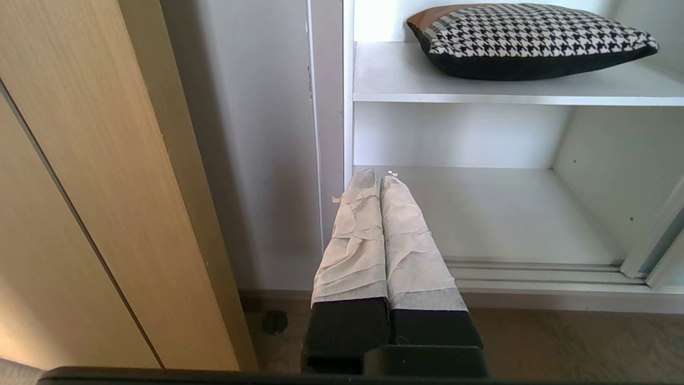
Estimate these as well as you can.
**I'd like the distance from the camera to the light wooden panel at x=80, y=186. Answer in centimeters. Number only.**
35.4

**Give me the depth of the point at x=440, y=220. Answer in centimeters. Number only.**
106.9

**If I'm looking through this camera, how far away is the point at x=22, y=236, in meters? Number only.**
0.425

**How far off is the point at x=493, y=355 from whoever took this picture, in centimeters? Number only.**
78.7

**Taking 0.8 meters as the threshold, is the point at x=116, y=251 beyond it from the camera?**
no

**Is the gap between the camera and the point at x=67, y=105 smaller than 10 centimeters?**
no

